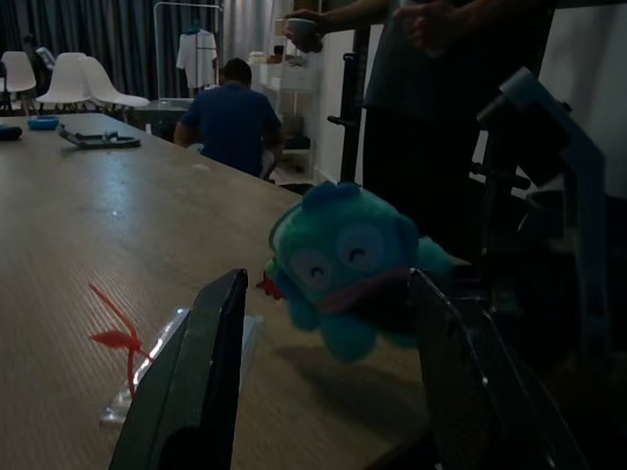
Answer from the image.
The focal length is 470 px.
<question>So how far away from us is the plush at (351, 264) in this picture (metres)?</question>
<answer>0.252</answer>
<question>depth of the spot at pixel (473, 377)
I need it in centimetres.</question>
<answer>7.5</answer>
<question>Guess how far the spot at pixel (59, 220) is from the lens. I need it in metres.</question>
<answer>0.517</answer>
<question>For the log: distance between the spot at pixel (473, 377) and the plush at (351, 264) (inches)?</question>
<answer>7.0</answer>
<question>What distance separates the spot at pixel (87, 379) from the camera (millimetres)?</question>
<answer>274</answer>
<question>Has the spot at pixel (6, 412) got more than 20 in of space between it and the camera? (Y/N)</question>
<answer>N</answer>
